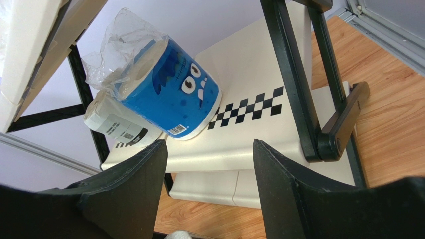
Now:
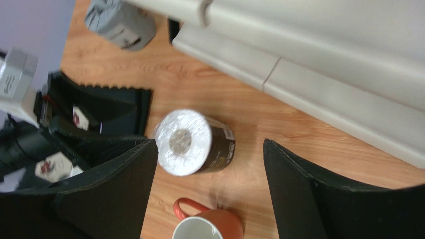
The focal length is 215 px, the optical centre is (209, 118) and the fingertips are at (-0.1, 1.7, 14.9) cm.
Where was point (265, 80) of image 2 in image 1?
[233, 195]
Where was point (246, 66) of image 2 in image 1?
[216, 191]
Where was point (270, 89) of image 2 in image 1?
[239, 201]
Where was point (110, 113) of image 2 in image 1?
out of view
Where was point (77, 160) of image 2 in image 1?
out of view
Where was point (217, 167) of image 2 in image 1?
out of view
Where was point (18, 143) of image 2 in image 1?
out of view
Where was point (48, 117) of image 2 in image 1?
out of view
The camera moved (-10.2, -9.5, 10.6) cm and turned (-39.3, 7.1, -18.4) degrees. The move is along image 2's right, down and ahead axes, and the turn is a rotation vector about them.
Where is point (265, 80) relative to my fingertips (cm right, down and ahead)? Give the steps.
In image 1: (233, 195)
Lens distortion: small
With the camera's turn undone = (233, 195) rotated by (39.3, -7.1, 18.4) degrees = (205, 43)
Parallax in x = 205 - 265 = -60 px
Pixels from centre = 205 - 209 = -4 px
Depth = (focal length * move right - pixels from centre * move ahead) / parallax = (215 * (-10.2) - (-4) * 10.6) / (-60) = (-2193 - (-42.4)) / (-60) = -2150.6 / (-60) = 35.8 cm
Right of the camera ≈ 9.4 cm
Down from the camera ≈ -6.5 cm
From the fingertips = (right, down, depth) - fingertips = (9.4, -6.5, 35.8) - (-0.1, 1.7, 14.9) = (9.5, -8.2, 20.9) cm
Between the fingers? no
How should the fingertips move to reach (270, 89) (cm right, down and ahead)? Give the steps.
In image 1: (239, 201)
Lens distortion: small
With the camera's turn undone = (239, 201) rotated by (39.3, -7.1, 18.4) degrees = (208, 50)
Parallax in x = 208 - 270 = -62 px
Pixels from centre = 208 - 209 = -1 px
Depth = (focal length * move right - pixels from centre * move ahead) / parallax = (215 * (-10.2) - (-1) * 10.6) / (-62) = (-2193 - (-10.6)) / (-62) = -2182.4 / (-62) = 35.2 cm
Right of the camera = (x - centre x) * depth / focal length = (270 - 209) * 35.2 / 215 = 10.0 cm
Down from the camera = (y - centre y) * depth / focal length = (89 - 118) * 35.2 / 215 = -4.7 cm
From the fingertips = (right, down, depth) - fingertips = (10.0, -4.7, 35.2) - (-0.1, 1.7, 14.9) = (10.1, -6.4, 20.3) cm
Between the fingers? no
